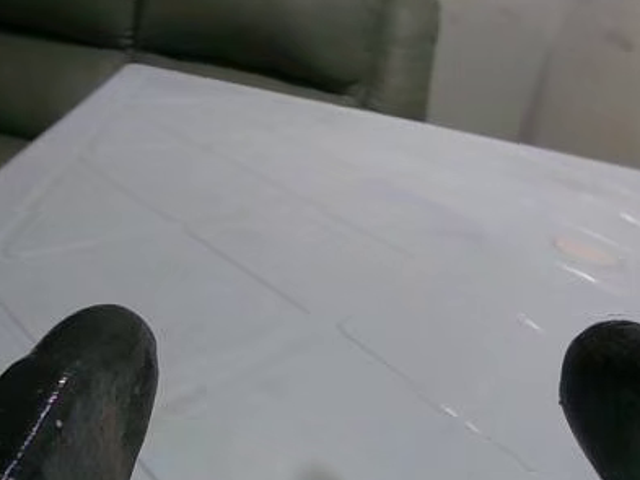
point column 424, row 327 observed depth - 30 centimeters.
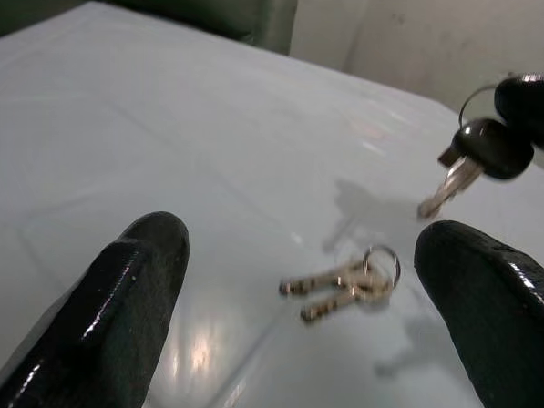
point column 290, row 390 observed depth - 13 centimeters.
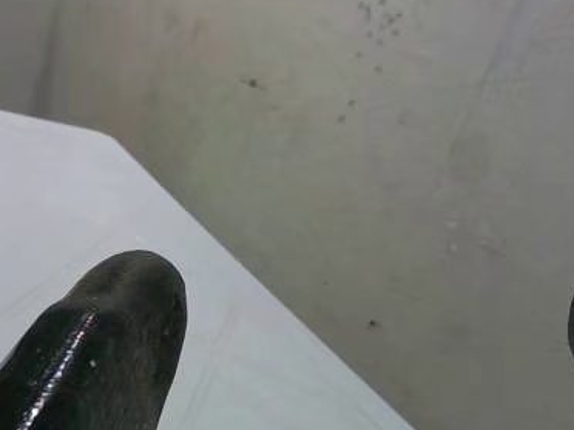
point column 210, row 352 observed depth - 39 centimeters.
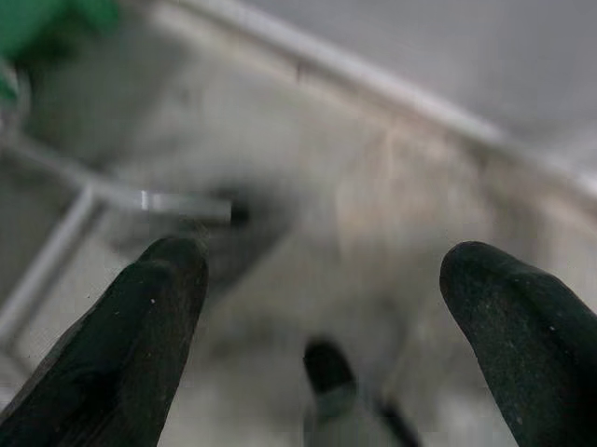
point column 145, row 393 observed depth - 7 centimeters.
